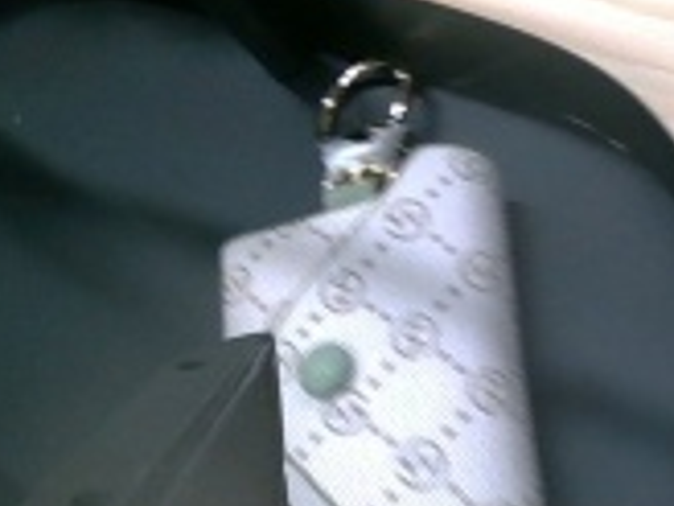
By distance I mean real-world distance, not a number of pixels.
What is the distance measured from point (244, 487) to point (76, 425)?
0.484 feet

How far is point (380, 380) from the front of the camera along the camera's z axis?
0.534 ft

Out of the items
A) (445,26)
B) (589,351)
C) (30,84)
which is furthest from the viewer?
(30,84)

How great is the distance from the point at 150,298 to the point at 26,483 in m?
0.052

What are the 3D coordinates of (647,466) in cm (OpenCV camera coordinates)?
(5.8, 4.0, 15.9)

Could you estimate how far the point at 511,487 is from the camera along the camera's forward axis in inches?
5.86

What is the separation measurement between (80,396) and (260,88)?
0.292 feet

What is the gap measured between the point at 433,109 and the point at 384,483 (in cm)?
9.7

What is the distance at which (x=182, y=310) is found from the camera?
0.738 feet

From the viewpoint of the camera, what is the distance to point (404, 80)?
0.722ft

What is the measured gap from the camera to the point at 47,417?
231 mm

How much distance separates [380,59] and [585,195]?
65mm

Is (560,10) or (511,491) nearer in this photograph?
(511,491)

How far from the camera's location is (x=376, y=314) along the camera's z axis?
169 mm

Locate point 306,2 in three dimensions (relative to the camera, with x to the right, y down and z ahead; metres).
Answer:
(-0.006, -0.058, 0.220)

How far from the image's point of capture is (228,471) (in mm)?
84

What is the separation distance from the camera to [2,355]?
0.246 m

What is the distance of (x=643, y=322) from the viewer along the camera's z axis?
0.170 m

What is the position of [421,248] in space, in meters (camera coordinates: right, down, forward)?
(0.016, -0.001, 0.171)

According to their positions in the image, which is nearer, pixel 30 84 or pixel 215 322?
pixel 215 322

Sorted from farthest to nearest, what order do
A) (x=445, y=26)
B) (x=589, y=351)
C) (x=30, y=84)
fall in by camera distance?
(x=30, y=84)
(x=445, y=26)
(x=589, y=351)

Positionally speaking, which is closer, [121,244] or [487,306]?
[487,306]

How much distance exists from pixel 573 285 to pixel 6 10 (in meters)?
0.206
